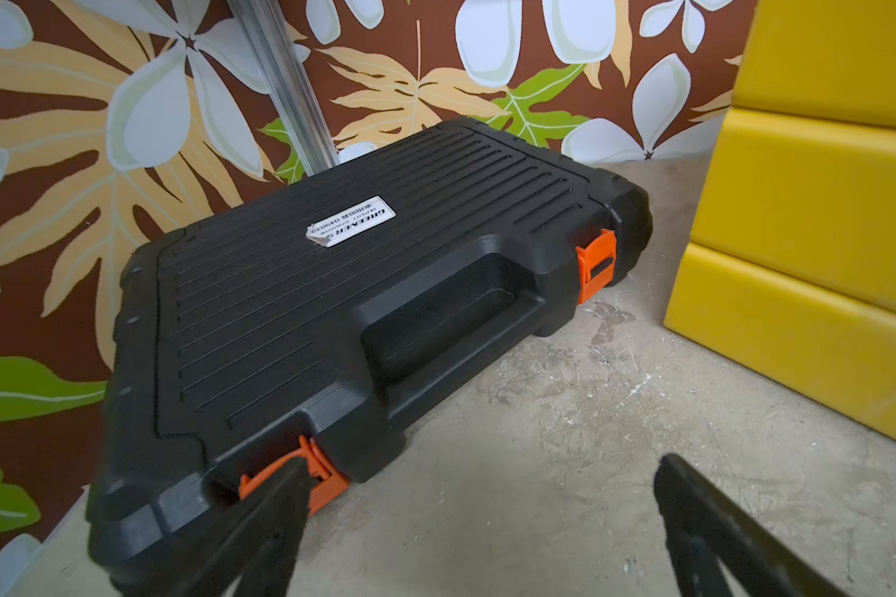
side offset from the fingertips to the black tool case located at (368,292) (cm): 7.5 to the left
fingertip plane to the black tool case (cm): 13.2
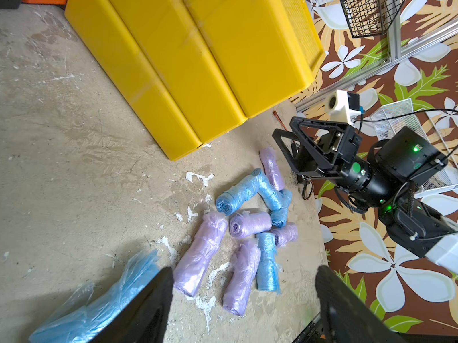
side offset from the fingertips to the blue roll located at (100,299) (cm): 13.2 to the left
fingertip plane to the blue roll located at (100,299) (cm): 4.1
